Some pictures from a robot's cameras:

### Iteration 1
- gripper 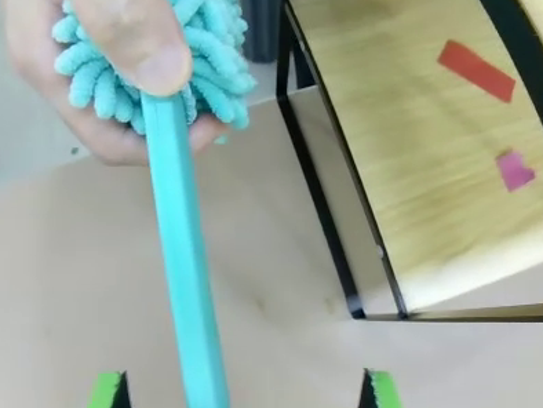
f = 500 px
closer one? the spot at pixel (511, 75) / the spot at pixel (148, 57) the spot at pixel (148, 57)
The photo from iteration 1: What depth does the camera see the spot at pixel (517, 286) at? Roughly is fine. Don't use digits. forty-one centimetres
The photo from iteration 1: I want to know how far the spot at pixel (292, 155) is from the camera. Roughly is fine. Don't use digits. forty-four centimetres

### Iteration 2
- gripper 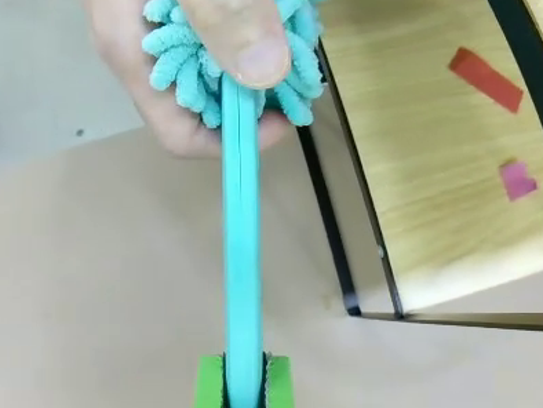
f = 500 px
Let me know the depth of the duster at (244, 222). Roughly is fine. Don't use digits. fourteen centimetres
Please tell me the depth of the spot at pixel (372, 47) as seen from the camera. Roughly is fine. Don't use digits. twenty-eight centimetres
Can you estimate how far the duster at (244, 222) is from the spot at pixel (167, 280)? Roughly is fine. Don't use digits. twenty-nine centimetres
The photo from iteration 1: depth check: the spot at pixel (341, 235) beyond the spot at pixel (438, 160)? yep
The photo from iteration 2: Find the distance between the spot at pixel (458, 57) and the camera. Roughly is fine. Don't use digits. twenty-eight centimetres

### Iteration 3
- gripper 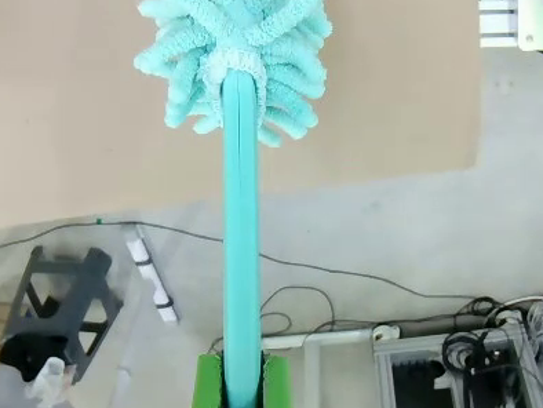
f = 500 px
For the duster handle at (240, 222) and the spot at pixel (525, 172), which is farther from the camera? the spot at pixel (525, 172)
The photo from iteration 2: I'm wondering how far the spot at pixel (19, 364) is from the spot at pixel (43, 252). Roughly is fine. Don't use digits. eleven centimetres

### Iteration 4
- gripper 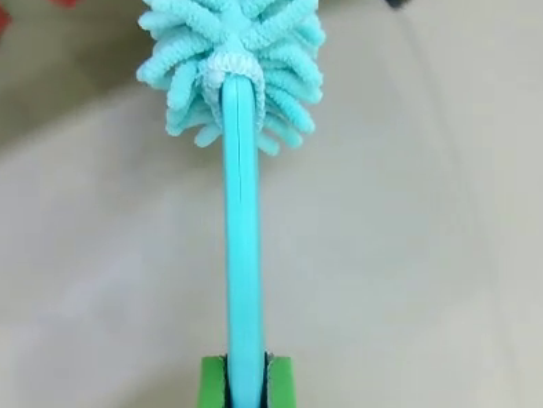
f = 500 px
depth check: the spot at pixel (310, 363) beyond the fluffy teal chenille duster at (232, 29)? yep
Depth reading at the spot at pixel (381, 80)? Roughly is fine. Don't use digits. thirty centimetres

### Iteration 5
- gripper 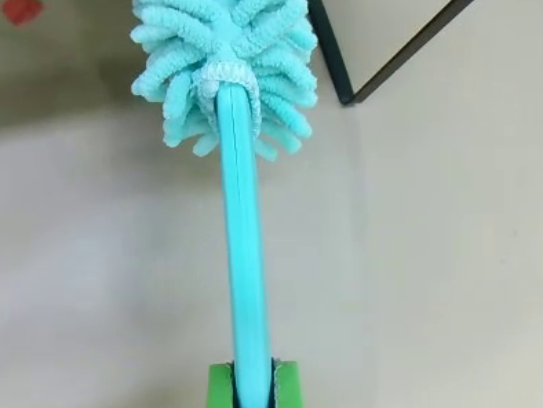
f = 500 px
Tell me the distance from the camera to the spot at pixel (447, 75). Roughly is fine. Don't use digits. thirty-four centimetres
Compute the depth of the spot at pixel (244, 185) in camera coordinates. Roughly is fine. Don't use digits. fourteen centimetres

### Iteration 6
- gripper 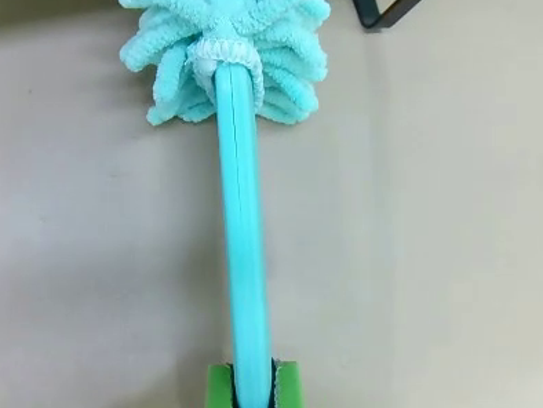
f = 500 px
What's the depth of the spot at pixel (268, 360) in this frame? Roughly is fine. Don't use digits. thirteen centimetres
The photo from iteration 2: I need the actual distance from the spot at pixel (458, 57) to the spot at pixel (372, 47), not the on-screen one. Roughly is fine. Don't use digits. five centimetres
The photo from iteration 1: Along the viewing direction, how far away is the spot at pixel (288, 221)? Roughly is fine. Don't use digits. forty-two centimetres
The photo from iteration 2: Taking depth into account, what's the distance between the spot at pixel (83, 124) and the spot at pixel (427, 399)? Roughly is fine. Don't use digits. one hundred twenty-eight centimetres
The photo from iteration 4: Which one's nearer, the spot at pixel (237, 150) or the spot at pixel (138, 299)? the spot at pixel (237, 150)
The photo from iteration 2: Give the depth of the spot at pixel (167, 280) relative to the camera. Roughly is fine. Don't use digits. forty-one centimetres
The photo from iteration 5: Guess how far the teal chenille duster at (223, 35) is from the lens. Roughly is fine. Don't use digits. fifteen centimetres
